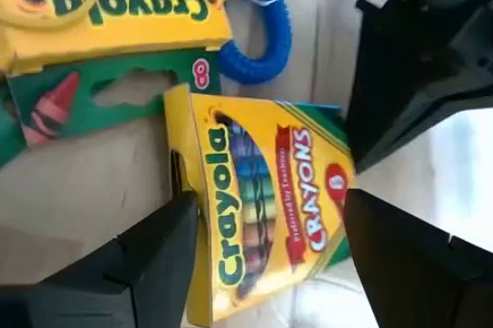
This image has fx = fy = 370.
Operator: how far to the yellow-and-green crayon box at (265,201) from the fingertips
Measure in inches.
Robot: 0.8 in
